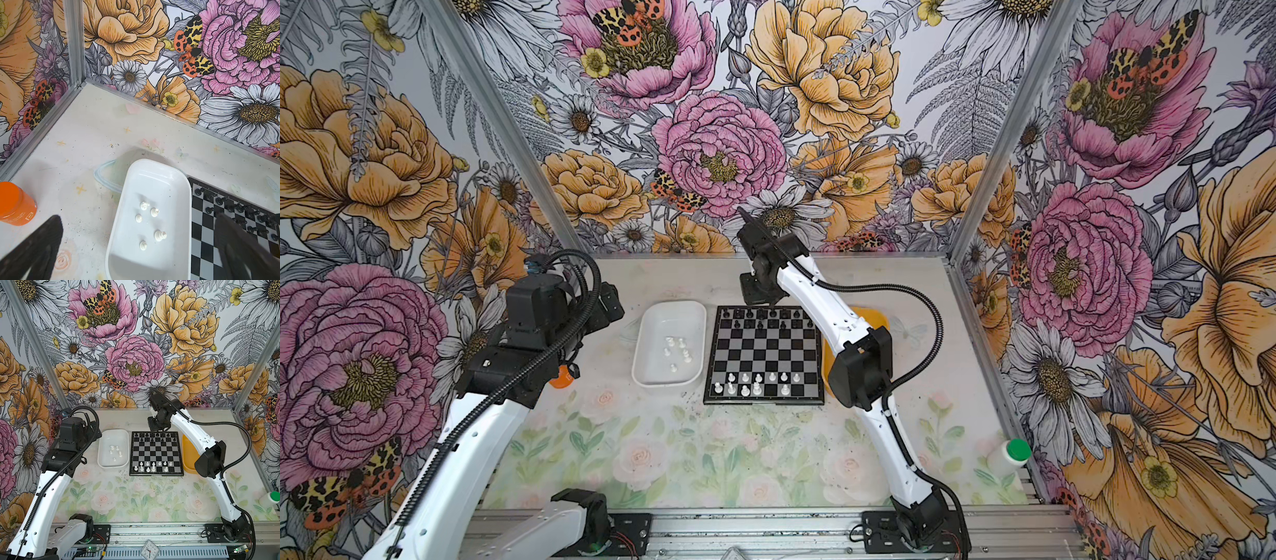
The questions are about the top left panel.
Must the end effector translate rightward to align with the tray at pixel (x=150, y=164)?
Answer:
Yes
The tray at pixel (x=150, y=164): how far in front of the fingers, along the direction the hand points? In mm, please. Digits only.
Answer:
270
